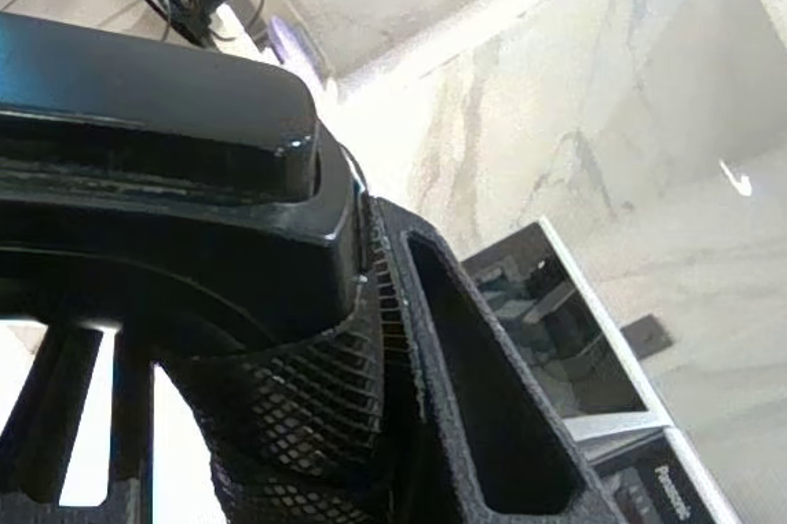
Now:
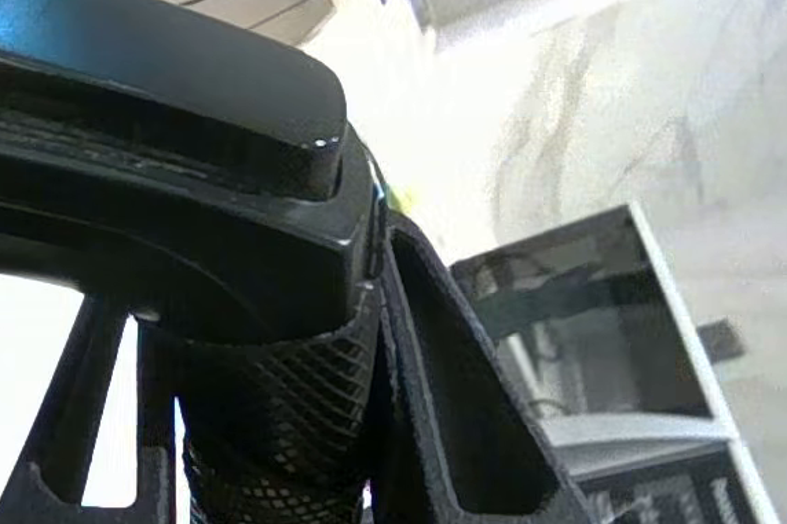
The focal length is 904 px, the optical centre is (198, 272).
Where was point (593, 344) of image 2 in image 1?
[528, 358]
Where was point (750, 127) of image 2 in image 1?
[639, 130]
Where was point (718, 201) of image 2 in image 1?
[624, 203]
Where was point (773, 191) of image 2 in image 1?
[672, 187]
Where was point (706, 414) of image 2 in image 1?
[641, 407]
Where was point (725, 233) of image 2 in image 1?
[636, 232]
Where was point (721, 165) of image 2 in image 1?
[620, 170]
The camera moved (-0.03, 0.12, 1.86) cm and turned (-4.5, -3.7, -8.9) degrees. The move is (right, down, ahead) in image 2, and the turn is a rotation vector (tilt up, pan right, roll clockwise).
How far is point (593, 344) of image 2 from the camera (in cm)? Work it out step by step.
Match in image 1: (528, 358)
Lens distortion: small
Without the rotation = (528, 358) rotated by (4.5, 3.7, 8.9) degrees = (581, 344)
Parallax in x = 581 - 593 = -12 px
Pixels from centre = 581 - 198 = 383 px
Depth = (focal length * move right - pixels from centre * move ahead) / parallax = (904 * (-0.03) - 383 * 1.86) / (-12) = (-27.12 - 712.38) / (-12) = -739.5 / (-12) = 61.6 cm
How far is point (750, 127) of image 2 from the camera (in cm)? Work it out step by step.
Match in image 1: (639, 130)
Lens distortion: small
Without the rotation = (639, 130) rotated by (4.5, 3.7, 8.9) degrees = (743, 129)
Parallax in x = 743 - 750 = -7 px, too small to triangulate
Depth by eye ≈ 131.2 cm
